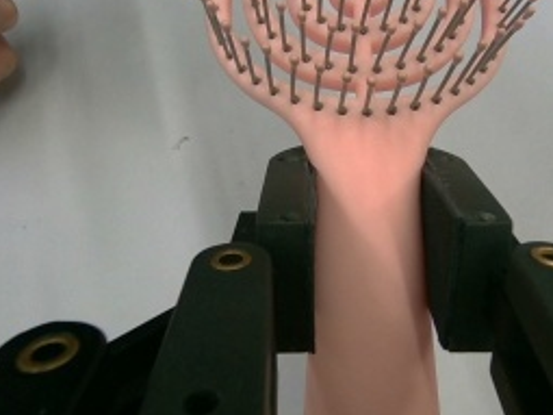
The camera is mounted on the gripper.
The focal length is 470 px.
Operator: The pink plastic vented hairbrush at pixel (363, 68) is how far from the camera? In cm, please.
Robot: about 9.6cm
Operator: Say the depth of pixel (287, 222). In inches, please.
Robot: about 3.0in
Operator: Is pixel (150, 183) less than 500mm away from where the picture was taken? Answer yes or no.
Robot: yes
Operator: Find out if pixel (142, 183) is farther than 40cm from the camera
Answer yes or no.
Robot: no
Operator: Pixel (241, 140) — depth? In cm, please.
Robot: about 22.1cm
